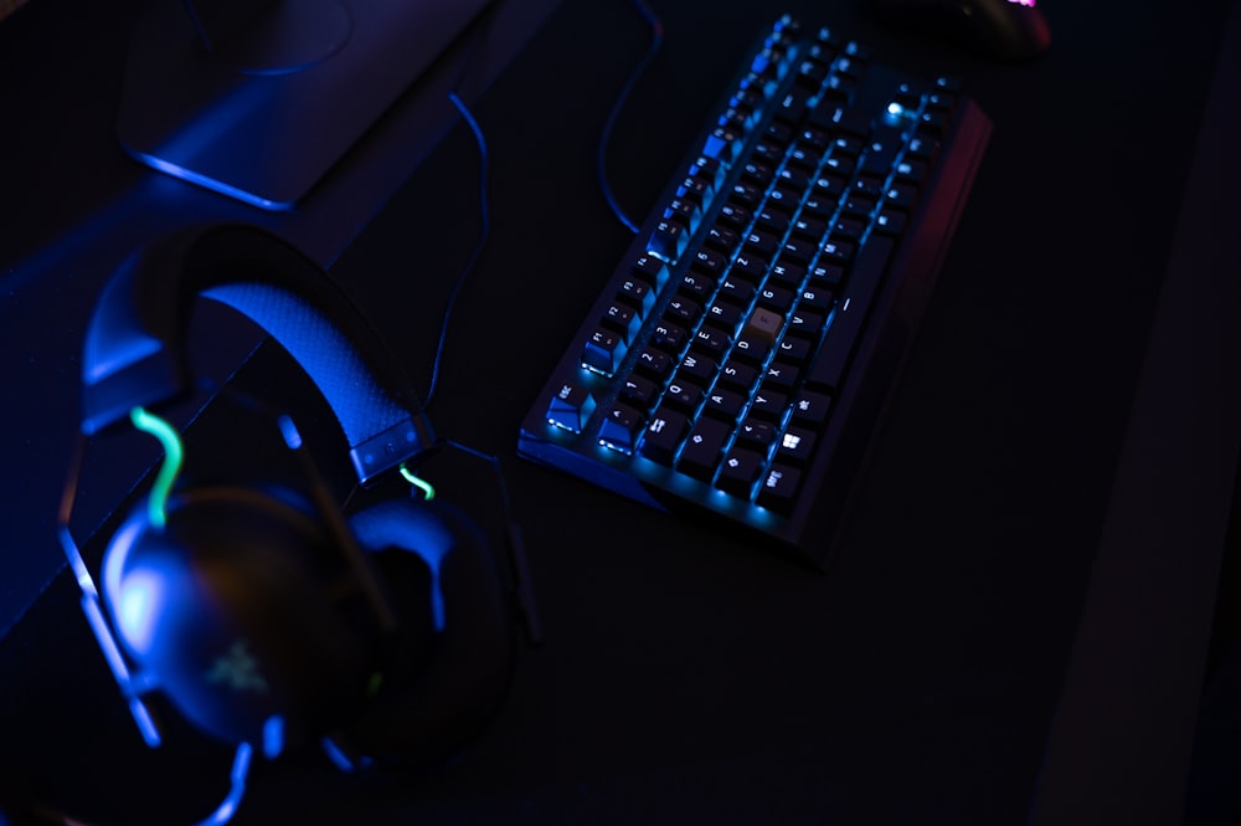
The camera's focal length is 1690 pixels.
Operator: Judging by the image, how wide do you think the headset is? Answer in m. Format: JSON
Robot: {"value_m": 0.153}
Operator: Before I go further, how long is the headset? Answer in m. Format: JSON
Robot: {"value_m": 0.226}
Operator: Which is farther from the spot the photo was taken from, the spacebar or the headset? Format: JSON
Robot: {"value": "spacebar"}
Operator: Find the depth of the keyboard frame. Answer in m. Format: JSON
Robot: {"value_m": 0.868}
